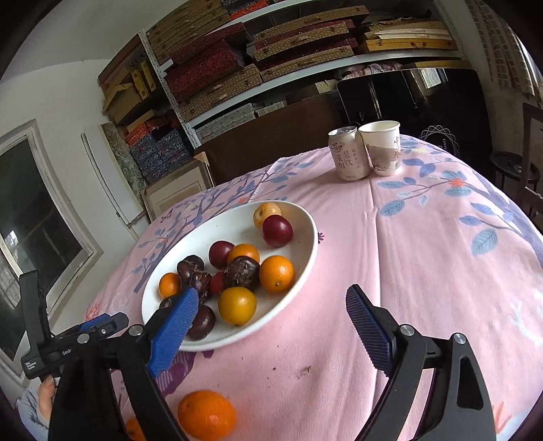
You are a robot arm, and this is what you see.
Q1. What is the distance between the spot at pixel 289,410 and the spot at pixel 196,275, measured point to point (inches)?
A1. approx 7 inches

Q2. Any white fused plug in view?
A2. no

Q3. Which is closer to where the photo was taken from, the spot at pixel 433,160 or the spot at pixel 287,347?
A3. The spot at pixel 287,347 is closest.

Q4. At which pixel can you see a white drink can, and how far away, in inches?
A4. 347,154, 13 inches

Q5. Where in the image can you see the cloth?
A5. 266,390

